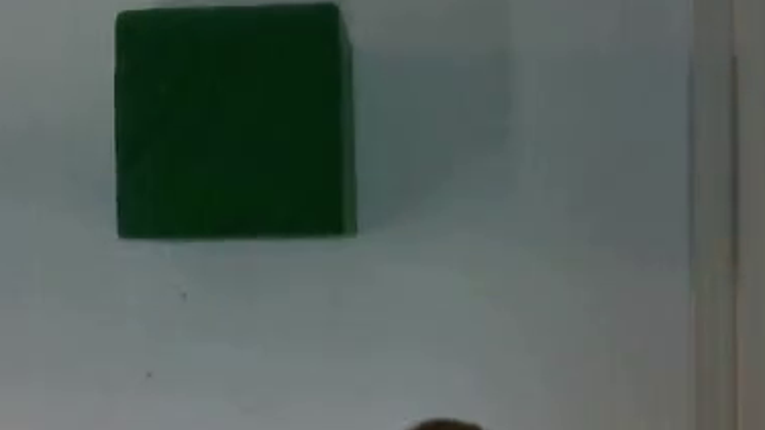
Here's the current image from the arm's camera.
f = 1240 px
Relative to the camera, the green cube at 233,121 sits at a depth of 0.258m.
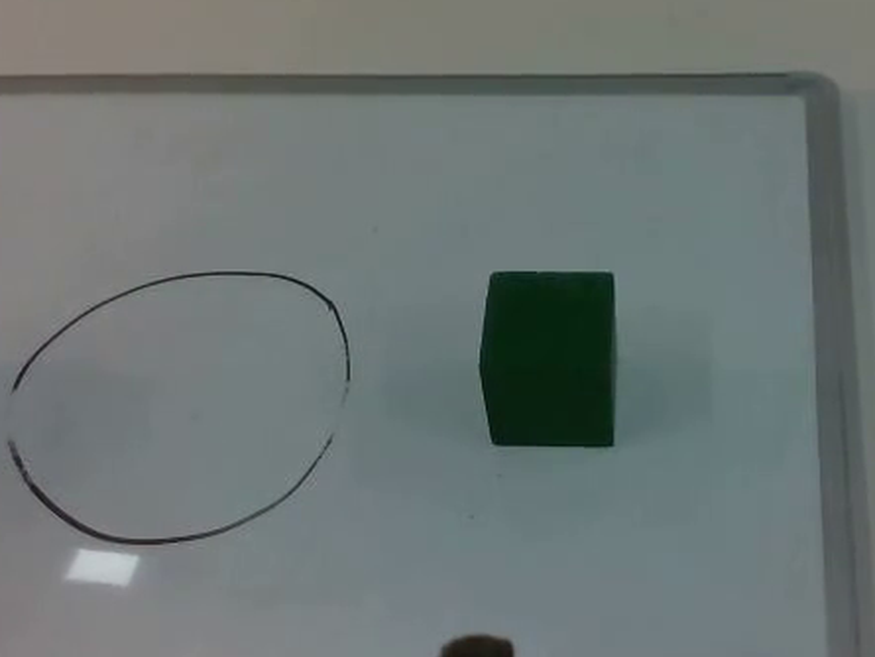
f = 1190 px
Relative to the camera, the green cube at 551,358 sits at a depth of 0.428m.
